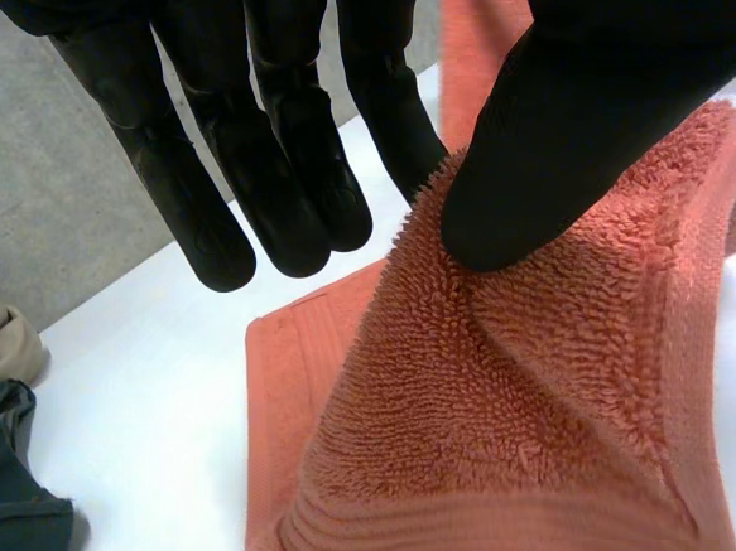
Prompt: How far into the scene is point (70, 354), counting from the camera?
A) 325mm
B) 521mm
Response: B) 521mm

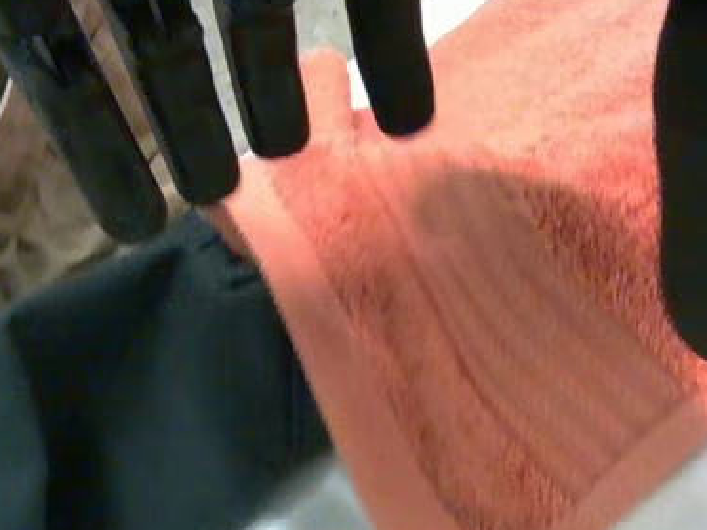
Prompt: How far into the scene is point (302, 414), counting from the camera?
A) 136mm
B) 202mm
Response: B) 202mm

